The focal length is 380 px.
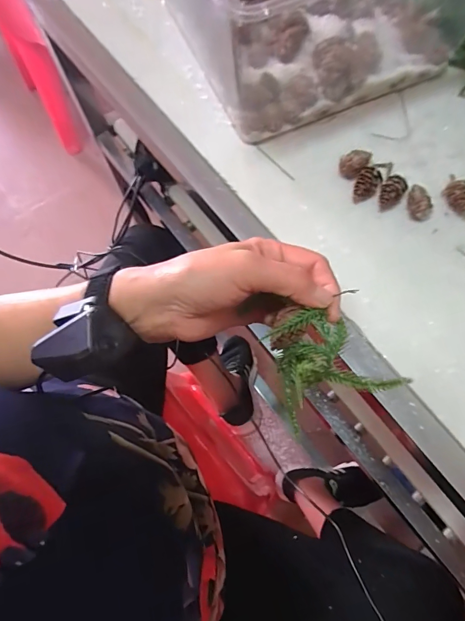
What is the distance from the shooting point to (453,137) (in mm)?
416

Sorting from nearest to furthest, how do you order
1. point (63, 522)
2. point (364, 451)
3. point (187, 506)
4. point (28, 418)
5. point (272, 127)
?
point (63, 522)
point (28, 418)
point (187, 506)
point (272, 127)
point (364, 451)

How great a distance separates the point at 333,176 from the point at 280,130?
0.249ft

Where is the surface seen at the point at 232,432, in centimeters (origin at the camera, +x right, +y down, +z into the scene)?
(0.4, 28.5, 85.2)

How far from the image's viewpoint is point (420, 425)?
0.313m

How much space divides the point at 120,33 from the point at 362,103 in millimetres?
295

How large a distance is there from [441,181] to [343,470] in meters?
0.655

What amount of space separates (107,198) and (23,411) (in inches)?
45.58

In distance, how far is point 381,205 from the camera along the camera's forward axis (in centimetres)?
38.8

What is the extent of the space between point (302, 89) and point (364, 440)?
0.434 m

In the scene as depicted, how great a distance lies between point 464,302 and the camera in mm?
350

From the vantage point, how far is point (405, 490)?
1.610 ft

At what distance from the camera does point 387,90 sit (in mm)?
427

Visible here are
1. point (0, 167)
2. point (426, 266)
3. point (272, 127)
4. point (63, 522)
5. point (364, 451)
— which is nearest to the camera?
point (63, 522)

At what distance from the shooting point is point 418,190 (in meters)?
0.376

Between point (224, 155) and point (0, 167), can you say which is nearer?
point (224, 155)

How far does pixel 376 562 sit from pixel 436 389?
28.2 centimetres

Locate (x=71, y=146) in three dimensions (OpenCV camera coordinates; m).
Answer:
(-0.582, -0.585, 1.483)

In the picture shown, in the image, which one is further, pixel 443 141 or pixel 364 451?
pixel 364 451

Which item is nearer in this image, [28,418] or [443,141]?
[28,418]

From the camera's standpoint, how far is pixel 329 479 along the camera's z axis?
781 mm

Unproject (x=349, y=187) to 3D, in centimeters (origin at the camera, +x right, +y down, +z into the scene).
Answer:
(12.2, -12.4, 39.8)

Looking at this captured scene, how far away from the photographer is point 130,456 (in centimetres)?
30.0
